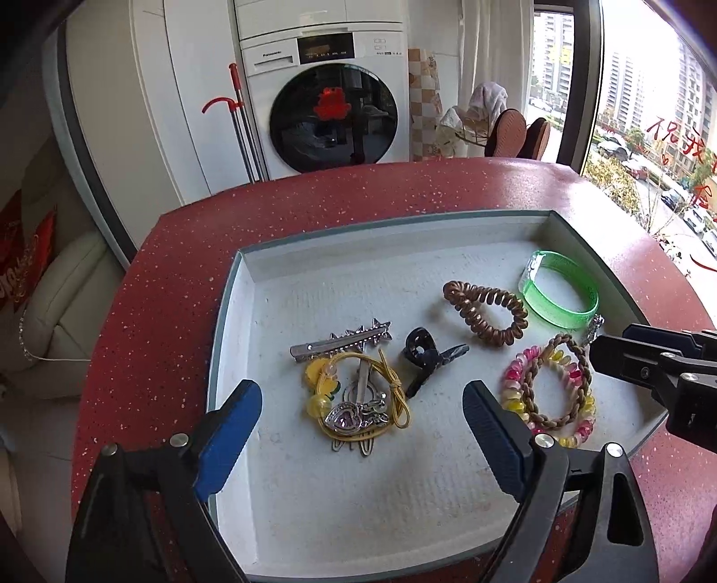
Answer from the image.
(1) Please identify which of the heart clip seen at 354,404 and the silver star clip seen at 341,343 is nearest the camera.
Solution: The heart clip.
(2) What's the z-distance of point 196,303 from the camera? (in centimeters)
Solution: 21.2 cm.
(3) distance camera the washing machine seen at 332,103
(in centimeters)
Solution: 80.8 cm.
(4) Could you work out the distance between the heart clip seen at 354,404 and the washing machine seen at 332,103? (in centimeters)
Solution: 104.0 cm.
(5) Give me the direct distance from the silver star clip seen at 341,343 to the grey tray seen at 233,314. (in centimeters)
Solution: 7.4 cm.
(6) How far does point 423,424 sit from point 196,303? (in centimeters)
Solution: 20.4 cm.
(7) Camera-wise, point 413,156 or the grey tray seen at 233,314, which is closer?
Solution: The grey tray seen at 233,314.
